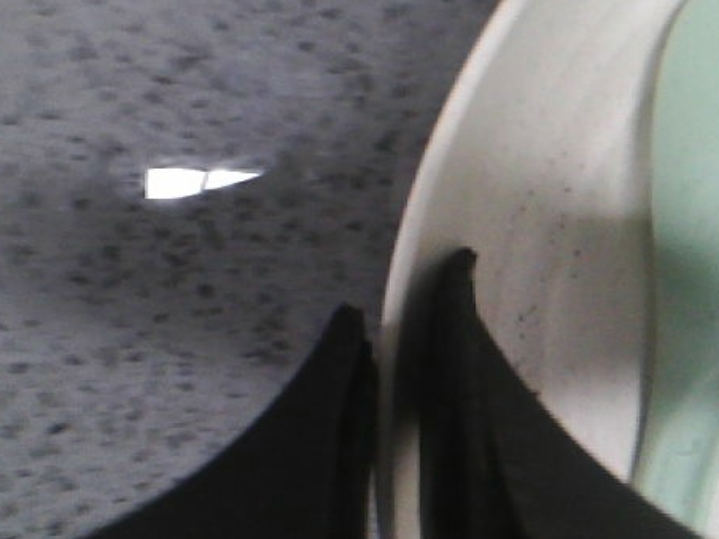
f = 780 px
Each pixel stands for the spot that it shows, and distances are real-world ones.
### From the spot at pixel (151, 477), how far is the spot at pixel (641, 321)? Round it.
0.09 meters

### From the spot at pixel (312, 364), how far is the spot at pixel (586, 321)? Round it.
0.06 meters

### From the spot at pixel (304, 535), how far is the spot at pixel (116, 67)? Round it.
0.09 meters

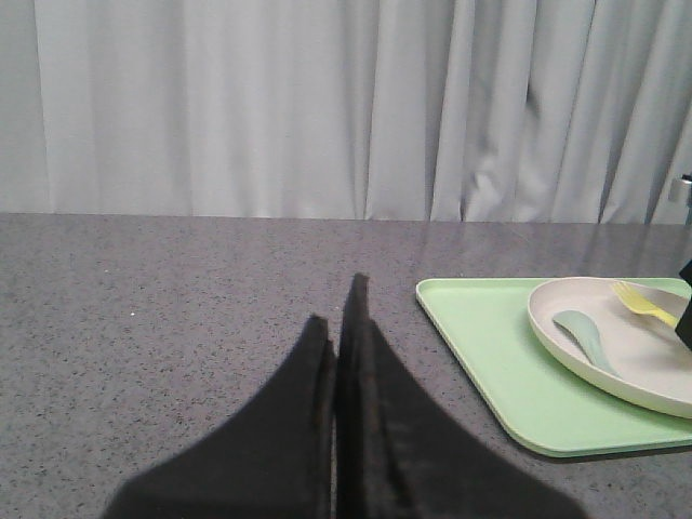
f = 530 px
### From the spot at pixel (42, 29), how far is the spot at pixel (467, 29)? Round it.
0.55 meters

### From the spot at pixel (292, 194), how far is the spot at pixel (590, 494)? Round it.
0.56 meters

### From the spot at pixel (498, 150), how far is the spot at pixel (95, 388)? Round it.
0.66 meters

